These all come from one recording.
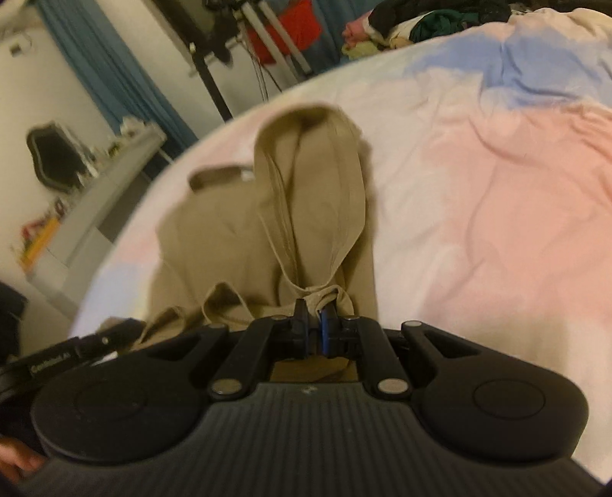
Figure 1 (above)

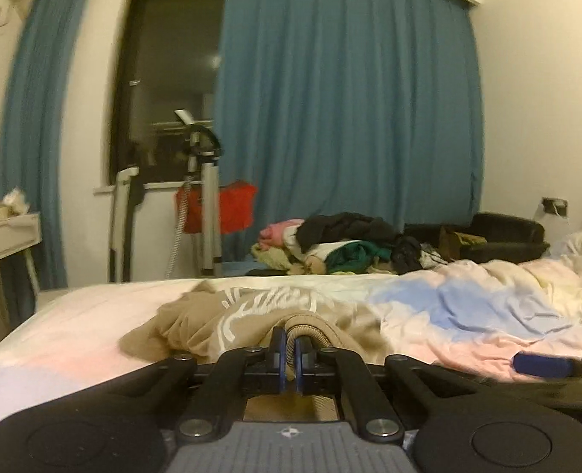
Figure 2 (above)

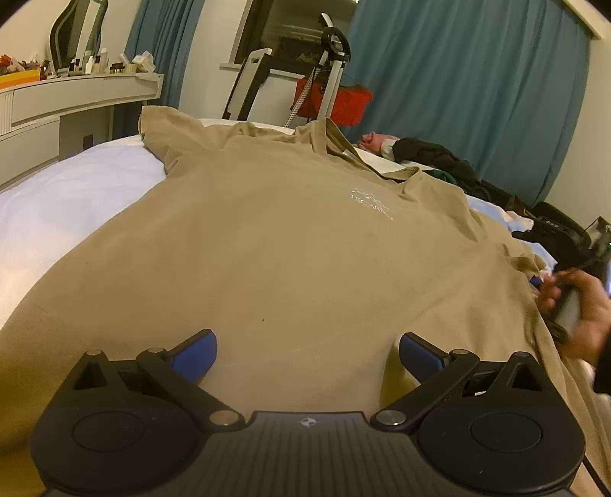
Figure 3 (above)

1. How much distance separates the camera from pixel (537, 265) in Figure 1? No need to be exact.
~13 cm.
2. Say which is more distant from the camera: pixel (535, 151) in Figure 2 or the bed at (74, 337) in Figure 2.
Pixel (535, 151) in Figure 2.
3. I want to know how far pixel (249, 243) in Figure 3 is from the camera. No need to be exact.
~20 cm.
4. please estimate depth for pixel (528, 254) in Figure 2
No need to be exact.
~115 cm.
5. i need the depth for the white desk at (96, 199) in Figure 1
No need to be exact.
~109 cm.
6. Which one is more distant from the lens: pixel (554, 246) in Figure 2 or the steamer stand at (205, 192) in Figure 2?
Pixel (554, 246) in Figure 2.
